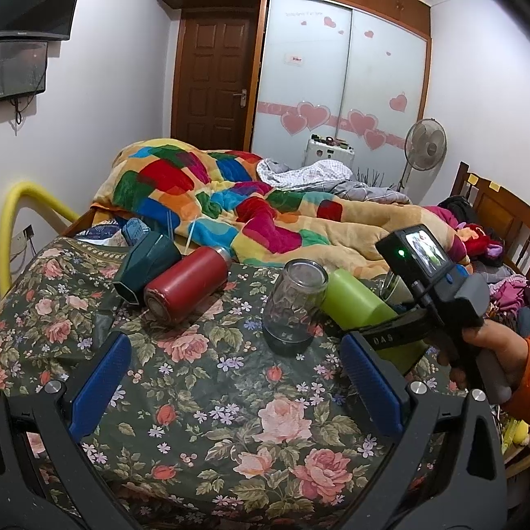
Operator: If the green cup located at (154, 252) should be pushed toward the yellow tube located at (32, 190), do the fingers go on its left or right side in the camera image?
Robot: Right.
Operator: If a portrait-mode effect kept the foreground crisp and blurred the background, which of the green cup or the yellow tube would end up sharper?
Robot: The green cup.
Operator: Cutting the photo along a vertical line between the yellow tube and the red bottle located at (188, 282), which half, right or left, would the red bottle located at (188, 282) end up in?
Robot: Right.
Operator: Sweeping upward from the bottom border of the picture, would the red bottle located at (188, 282) be reached after the yellow tube?
Robot: No.
